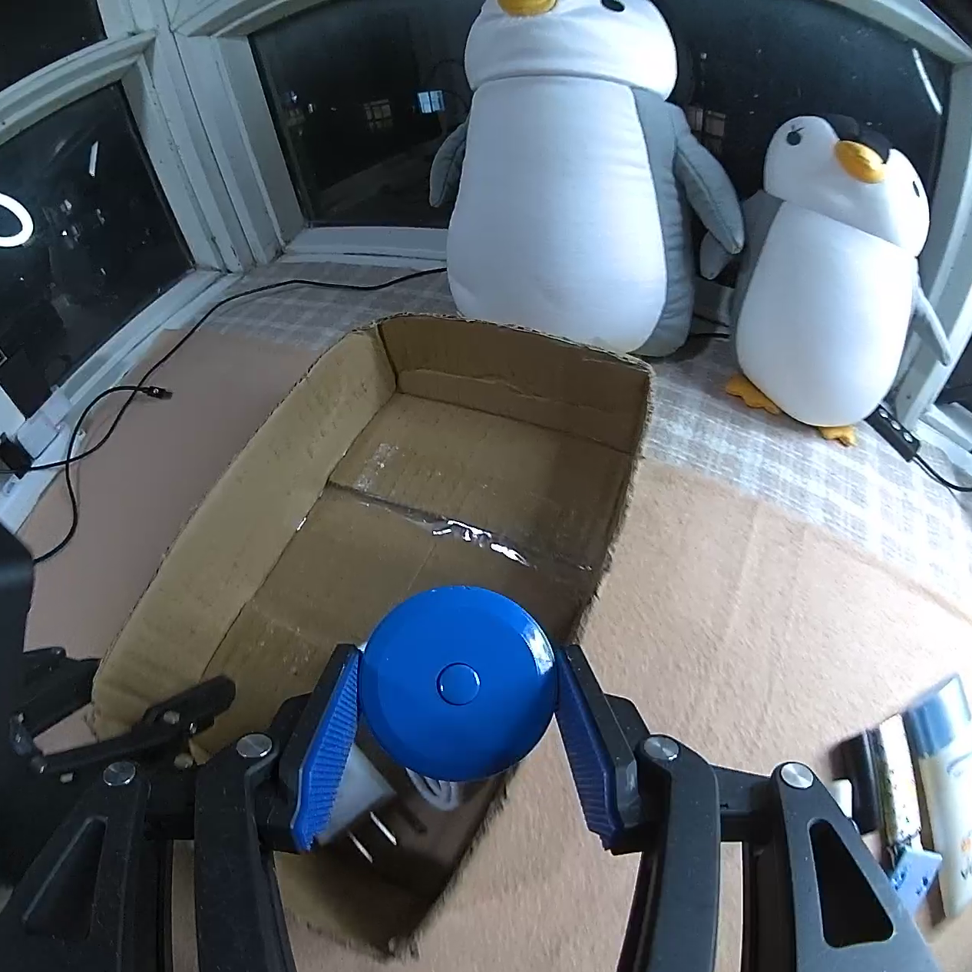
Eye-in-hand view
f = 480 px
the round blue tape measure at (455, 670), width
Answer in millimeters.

47

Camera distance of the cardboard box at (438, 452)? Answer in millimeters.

269

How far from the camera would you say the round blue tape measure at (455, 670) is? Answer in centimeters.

10.6

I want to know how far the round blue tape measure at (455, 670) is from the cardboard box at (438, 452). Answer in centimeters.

18.1

